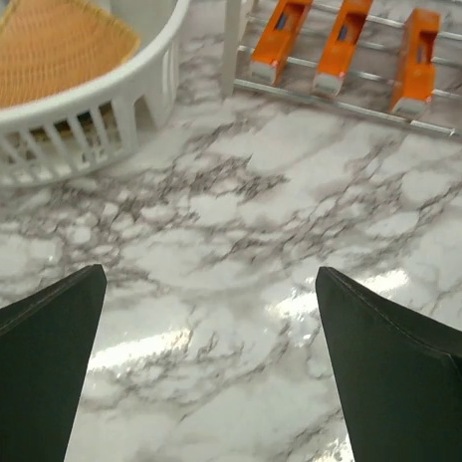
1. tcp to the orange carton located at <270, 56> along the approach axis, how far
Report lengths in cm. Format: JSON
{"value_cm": 38.5}
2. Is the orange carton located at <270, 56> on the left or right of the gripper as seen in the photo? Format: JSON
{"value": "right"}
